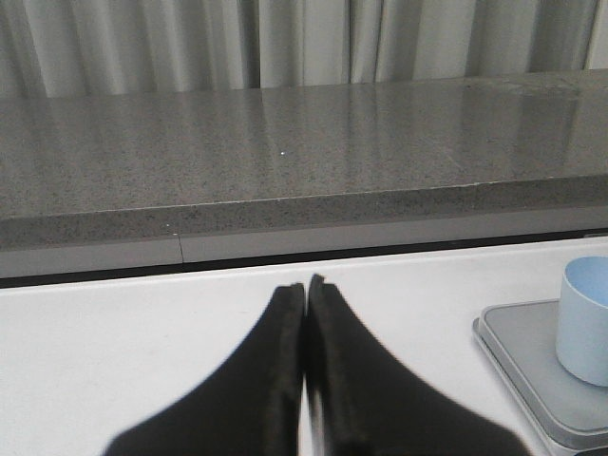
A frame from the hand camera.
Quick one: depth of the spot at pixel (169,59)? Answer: 109.0 centimetres
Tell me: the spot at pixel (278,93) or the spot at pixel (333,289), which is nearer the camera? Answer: The spot at pixel (333,289)
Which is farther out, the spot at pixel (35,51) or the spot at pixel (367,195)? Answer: The spot at pixel (35,51)
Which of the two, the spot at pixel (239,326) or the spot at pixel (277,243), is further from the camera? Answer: The spot at pixel (277,243)
